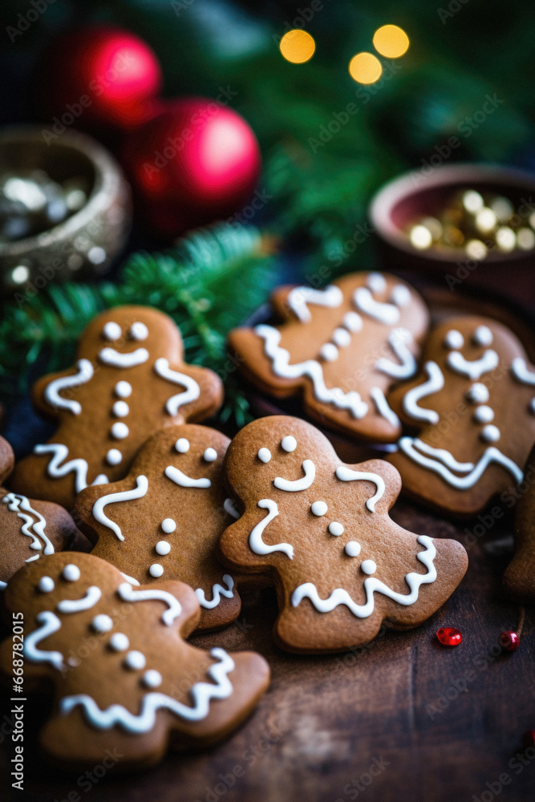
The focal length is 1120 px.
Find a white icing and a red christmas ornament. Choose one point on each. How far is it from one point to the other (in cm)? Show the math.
White icing: at (157, 702), depth ≈ 33.8 cm
Red christmas ornament: at (193, 165), depth ≈ 50.4 cm
Gap across the image ≈ 19.7 cm
Depth gap = 50.4 - 33.8 = 16.6 cm
Straight-line distance = √(gap across the image² + depth gap²) = √(19.7² + 16.6²) = 25.8 cm
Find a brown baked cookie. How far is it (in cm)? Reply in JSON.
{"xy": [330, 538], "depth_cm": 37.7}
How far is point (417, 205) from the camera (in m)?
0.512
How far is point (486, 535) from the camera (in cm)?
40.3
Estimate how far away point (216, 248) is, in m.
0.491
